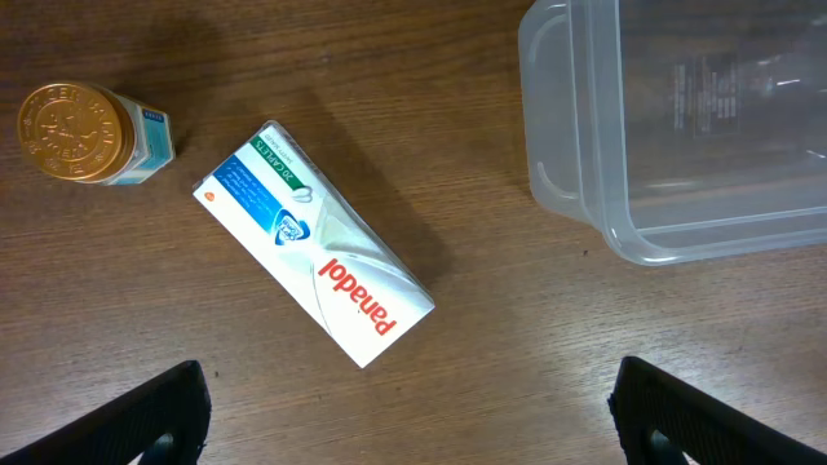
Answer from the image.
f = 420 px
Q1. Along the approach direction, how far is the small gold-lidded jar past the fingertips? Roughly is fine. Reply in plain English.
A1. 4 inches in the pointing direction.

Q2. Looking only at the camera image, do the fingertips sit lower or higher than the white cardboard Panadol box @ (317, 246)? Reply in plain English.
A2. The fingertips are lower in the camera image.

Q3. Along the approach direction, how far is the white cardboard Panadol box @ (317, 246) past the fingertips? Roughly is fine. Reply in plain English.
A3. 4 inches in the pointing direction.

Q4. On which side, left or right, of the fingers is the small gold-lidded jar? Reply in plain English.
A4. Looks like left.

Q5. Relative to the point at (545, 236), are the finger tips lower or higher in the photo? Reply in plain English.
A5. In the photo, the finger tips appear lower than the point at (545, 236).

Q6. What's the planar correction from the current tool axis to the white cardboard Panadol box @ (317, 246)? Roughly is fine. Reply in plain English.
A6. Move 2 inches to the left and 1 inch down.

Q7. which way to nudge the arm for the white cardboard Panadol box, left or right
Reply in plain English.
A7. Pretty sure it's left.

